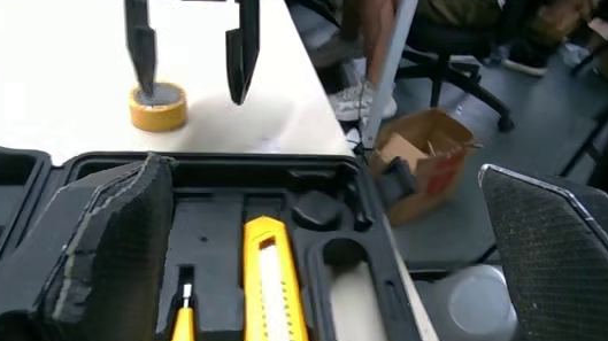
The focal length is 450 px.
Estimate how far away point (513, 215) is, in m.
0.087
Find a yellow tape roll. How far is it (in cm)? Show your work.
Position in the image: (162, 113)
Edge pixels: (130, 111), (185, 103)
Apparent size = √((185 - 130)² + (111 - 103)²) = 56 px
True size ≈ 4.5 cm
Distance from the camera = focal length × true size / apparent size = 450 × 4.5 / 56 = 36.2 cm
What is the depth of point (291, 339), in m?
0.216
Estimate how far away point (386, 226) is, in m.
0.274
